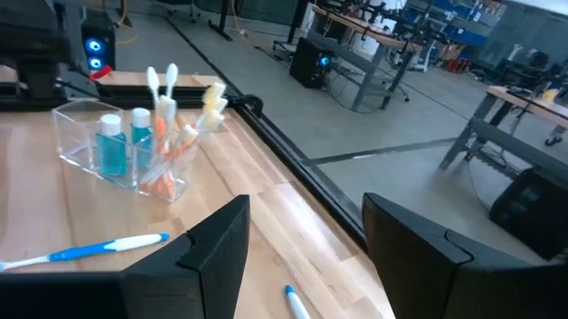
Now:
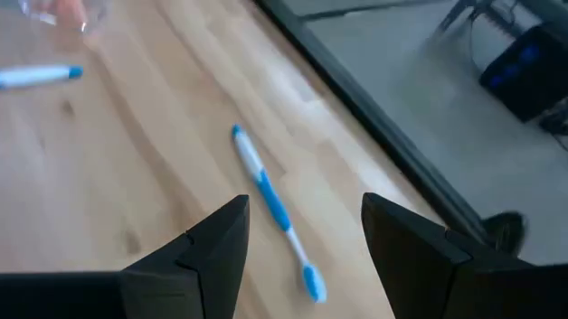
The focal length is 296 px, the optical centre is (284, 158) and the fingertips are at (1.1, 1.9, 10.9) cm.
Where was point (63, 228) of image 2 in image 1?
out of view
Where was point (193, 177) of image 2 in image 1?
out of view
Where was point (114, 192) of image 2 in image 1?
out of view
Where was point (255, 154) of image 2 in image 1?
[306, 314]
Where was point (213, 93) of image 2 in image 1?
[268, 256]
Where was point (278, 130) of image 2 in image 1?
[320, 287]
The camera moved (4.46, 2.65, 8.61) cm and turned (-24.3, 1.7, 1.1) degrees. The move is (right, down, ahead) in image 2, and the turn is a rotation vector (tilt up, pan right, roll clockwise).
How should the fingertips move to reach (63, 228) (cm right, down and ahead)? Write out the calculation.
Match in image 1: out of view, so can't triangulate
Estimated depth ≈ 21.6 cm
Right of the camera ≈ -16.3 cm
Down from the camera ≈ 5.2 cm
Offset = (right, down, depth) − fingertips = (-16.3, 5.2, 21.6) − (1.1, 1.9, 10.9) = (-17.4, 3.3, 10.7) cm
Between the fingers? no
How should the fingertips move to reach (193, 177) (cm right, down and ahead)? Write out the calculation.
Match in image 1: out of view, so can't triangulate
Estimated depth ≈ 26.8 cm
Right of the camera = (x − centre x) × depth ÷ focal length = (193 − 284) × 26.8 ÷ 296 = -8.2 cm
Down from the camera = (y − centre y) × depth ÷ focal length = (177 − 158) × 26.8 ÷ 296 = 1.7 cm
Offset = (right, down, depth) − fingertips = (-8.2, 1.7, 26.8) − (1.1, 1.9, 10.9) = (-9.3, -0.2, 15.9) cm
Between the fingers? no
